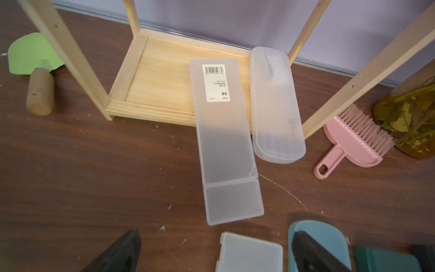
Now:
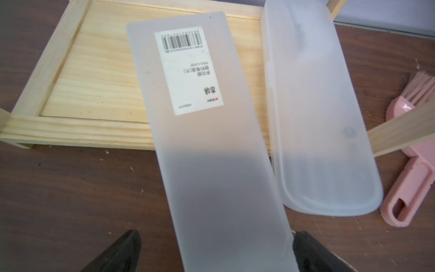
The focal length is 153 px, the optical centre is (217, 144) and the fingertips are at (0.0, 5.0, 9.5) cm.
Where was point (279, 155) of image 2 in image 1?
[255, 131]
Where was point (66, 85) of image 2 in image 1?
[137, 86]
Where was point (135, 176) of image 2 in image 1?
[173, 140]
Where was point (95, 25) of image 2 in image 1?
[152, 53]
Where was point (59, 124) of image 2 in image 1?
[136, 106]
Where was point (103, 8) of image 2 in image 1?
[154, 43]
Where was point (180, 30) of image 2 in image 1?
[214, 65]
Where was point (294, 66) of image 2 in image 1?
[266, 87]
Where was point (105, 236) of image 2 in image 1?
[158, 169]
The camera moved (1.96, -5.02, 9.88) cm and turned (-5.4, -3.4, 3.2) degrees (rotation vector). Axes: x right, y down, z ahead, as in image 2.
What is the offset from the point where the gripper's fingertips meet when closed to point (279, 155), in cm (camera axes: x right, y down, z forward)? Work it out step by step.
Match in image 1: (255, 131)
Lens distortion: small, but non-square pixels can throw off triangulation
Depth ≈ 12.0 cm
Right of the camera = (x - centre x) * depth / focal length = (279 - 217) * 12.0 / 153 = 4.9 cm
Down from the camera = (y - centre y) * depth / focal length = (155 - 144) * 12.0 / 153 = 0.9 cm
Offset = (right, down, depth) - fingertips = (4.9, 0.9, 12.0) - (0.0, 5.0, 9.5) = (4.9, -4.1, 2.5) cm
Between the fingers? no
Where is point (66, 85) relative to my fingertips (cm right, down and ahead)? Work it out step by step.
Match in image 1: (137, 86)
Lens distortion: small
Without the rotation = (137, 86) rotated by (5.4, 3.4, -3.2) degrees = (142, 75)
Disparity in x = 142 - 66 = 76 px
Pixels from centre = 142 - 217 = -75 px
Depth = (focal length * move right - pixels from centre * move ahead) / disparity = (153 * 1.96 - (-75) * 9.88) / 76 = (299.88 - (-741)) / 76 = 1040.88 / 76 = 13.7 cm
Right of the camera ≈ -13.6 cm
Down from the camera ≈ -5.0 cm
Offset = (right, down, depth) - fingertips = (-13.6, -5.0, 13.7) - (0.0, 5.0, 9.5) = (-13.6, -10.0, 4.2) cm
Between the fingers? no
